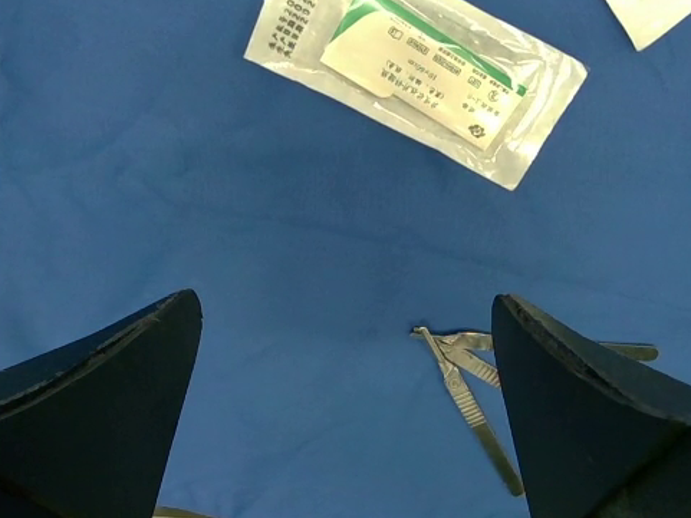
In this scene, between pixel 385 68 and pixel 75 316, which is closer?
pixel 385 68

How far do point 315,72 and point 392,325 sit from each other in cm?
12.4

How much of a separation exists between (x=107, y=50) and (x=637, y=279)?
259mm

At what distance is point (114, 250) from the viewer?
26.8cm

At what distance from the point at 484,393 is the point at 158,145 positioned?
0.655ft

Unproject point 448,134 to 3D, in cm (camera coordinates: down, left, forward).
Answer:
(-5.3, -4.4, 23.8)

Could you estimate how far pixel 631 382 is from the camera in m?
0.085

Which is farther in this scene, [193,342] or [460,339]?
[460,339]

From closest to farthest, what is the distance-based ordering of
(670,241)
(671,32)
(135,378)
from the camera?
(135,378)
(671,32)
(670,241)

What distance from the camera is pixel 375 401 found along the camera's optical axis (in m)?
0.295

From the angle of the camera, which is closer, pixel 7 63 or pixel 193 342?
pixel 193 342

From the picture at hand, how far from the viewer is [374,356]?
285mm

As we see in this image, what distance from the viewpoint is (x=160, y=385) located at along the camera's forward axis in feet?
0.406

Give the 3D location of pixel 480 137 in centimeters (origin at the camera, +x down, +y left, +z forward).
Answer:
(-5.2, -5.8, 23.8)

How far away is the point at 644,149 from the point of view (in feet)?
0.793

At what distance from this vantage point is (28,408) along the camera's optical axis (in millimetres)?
78

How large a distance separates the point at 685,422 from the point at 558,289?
0.212 m

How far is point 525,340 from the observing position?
0.119 m

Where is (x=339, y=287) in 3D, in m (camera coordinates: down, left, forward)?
(0.014, 0.003, 0.271)

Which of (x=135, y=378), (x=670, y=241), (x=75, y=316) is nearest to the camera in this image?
(x=135, y=378)

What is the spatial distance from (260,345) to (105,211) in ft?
0.316

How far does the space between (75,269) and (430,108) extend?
18.1 cm

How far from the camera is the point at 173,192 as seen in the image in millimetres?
256
